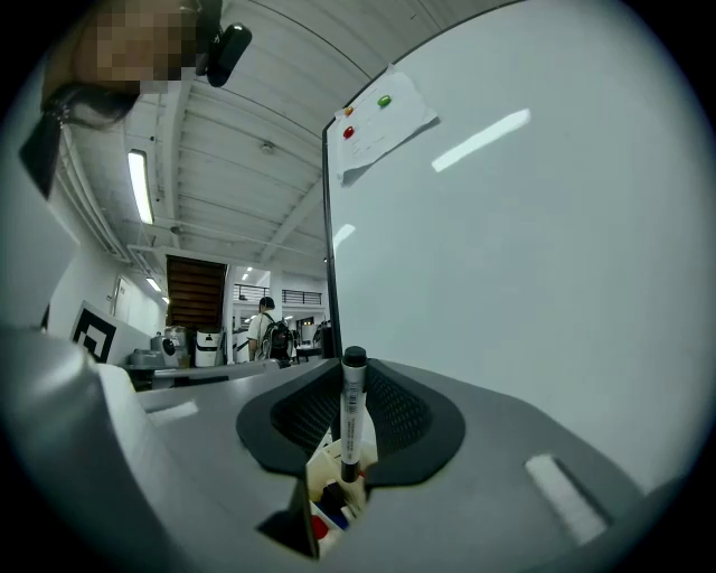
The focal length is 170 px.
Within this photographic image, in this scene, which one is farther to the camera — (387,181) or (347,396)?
(387,181)

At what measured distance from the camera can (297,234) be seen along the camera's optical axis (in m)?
2.77

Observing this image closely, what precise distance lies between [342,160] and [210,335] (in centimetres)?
394.2

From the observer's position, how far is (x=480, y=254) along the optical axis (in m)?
0.12

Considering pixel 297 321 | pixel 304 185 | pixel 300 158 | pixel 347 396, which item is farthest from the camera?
pixel 297 321

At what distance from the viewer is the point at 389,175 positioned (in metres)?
0.20

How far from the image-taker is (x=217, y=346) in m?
2.61

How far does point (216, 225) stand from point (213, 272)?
1462 mm

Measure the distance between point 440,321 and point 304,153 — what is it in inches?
77.96

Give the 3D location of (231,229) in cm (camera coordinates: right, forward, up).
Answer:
(-206.1, 228.1, 86.2)

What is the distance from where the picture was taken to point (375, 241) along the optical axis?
0.21 meters

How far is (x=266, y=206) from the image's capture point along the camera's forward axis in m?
2.04

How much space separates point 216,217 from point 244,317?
6.675 feet

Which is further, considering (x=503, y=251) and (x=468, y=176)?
(x=468, y=176)

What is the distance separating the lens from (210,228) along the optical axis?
6.612 feet

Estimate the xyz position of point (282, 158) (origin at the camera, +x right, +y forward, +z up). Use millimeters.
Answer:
(-791, 1430, 1297)

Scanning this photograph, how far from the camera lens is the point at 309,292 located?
11.969 ft
